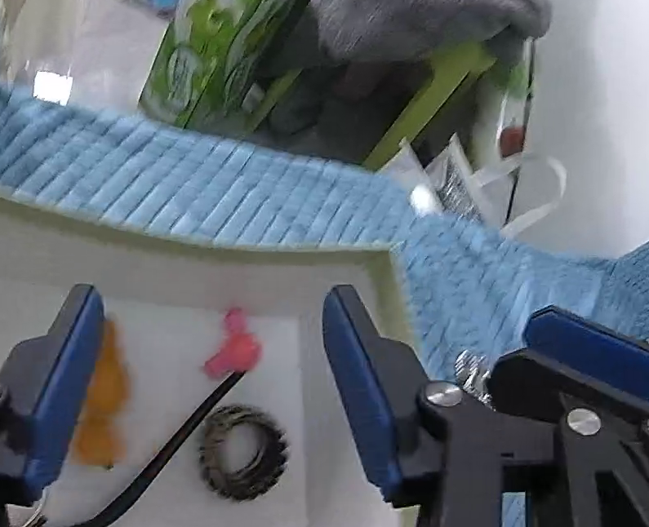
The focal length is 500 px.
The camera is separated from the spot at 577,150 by 77.1 cm.
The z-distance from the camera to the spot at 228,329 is 29.4 cm.
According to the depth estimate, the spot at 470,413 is 8.3 cm from the camera.
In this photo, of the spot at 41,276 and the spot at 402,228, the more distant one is the spot at 402,228.
